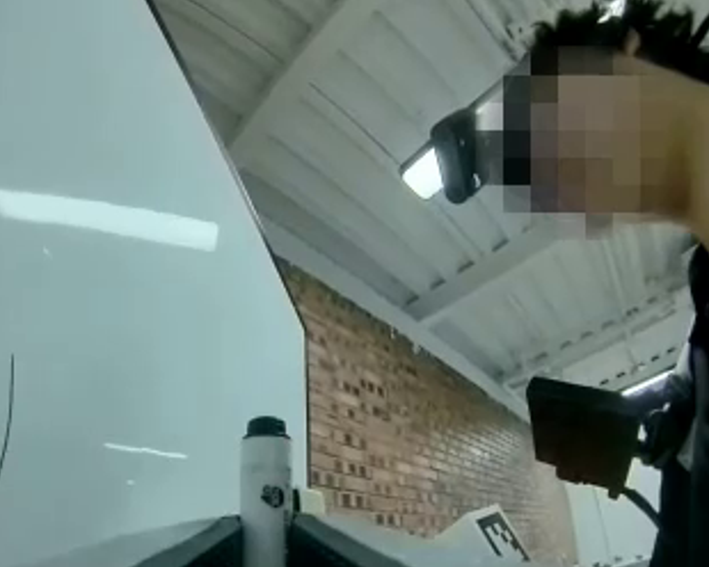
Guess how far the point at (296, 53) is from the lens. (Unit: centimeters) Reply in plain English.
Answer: The distance from the camera to the point at (296, 53) is 169.1 cm.
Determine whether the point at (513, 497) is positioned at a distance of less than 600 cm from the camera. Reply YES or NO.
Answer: YES
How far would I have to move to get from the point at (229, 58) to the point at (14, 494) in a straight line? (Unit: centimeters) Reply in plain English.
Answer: Measured point to point, the point at (229, 58) and the point at (14, 494) are 205.5 cm apart.
